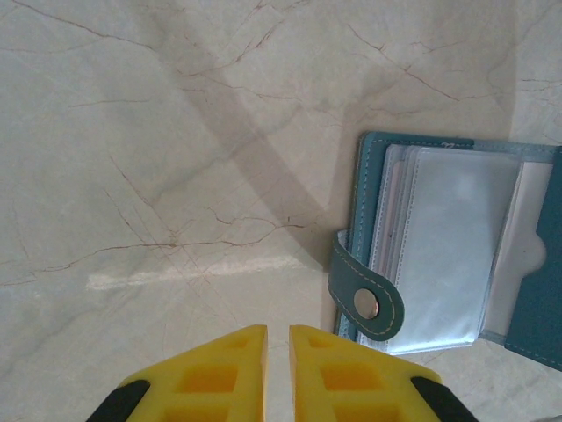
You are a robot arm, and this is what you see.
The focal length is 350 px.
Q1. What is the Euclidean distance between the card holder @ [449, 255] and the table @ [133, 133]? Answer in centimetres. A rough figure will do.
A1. approx. 14 cm

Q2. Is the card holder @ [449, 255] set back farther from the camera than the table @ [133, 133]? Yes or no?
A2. yes

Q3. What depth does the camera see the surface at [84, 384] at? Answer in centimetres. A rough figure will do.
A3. approx. 13 cm

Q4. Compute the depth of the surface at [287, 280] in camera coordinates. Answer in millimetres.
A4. approx. 147 mm

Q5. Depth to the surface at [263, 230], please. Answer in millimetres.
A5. approx. 138 mm

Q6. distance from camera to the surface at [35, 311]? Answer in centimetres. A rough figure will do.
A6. approx. 12 cm

